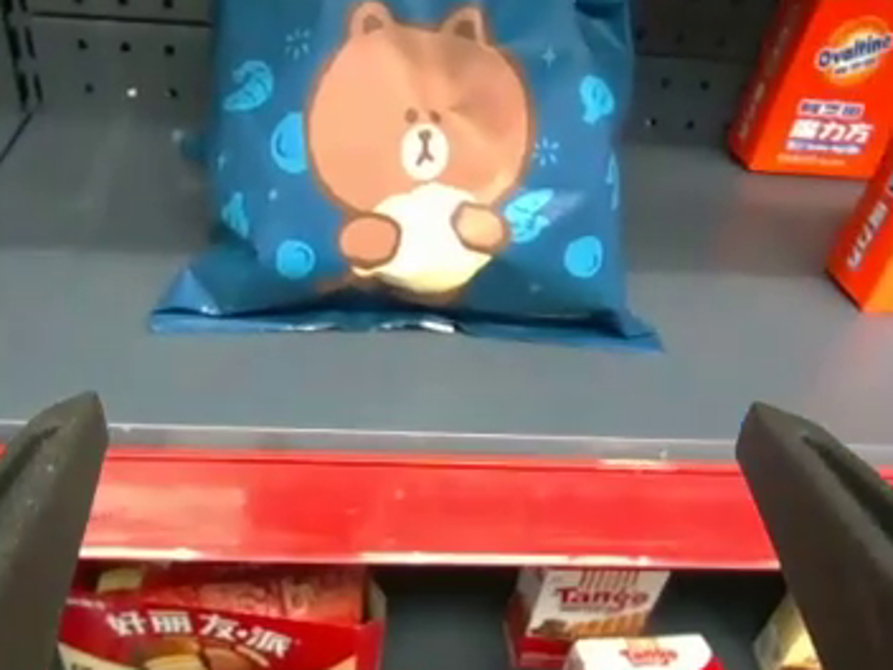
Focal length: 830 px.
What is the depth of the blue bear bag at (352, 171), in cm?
34.1
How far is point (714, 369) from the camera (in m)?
0.344
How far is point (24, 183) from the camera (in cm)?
43.2
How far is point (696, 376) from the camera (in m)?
0.338
